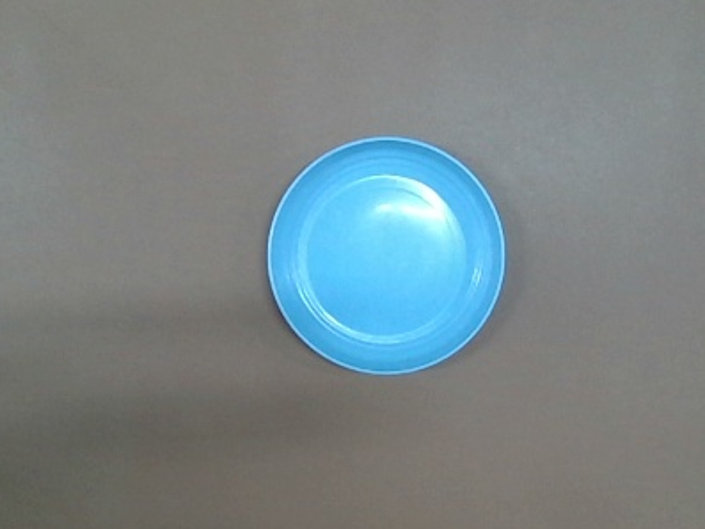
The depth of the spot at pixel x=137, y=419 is 61.9 cm.
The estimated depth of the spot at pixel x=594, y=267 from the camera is 58.4 cm.
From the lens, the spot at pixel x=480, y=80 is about 57.9 cm away.
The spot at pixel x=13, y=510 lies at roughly 63.2 cm from the camera.
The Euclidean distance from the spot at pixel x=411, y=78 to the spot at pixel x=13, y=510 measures 52.9 cm.
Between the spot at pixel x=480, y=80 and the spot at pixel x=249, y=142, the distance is 20.1 cm.
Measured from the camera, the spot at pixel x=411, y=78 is 58.3 cm away.
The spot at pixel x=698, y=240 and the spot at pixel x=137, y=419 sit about 51.8 cm from each other.
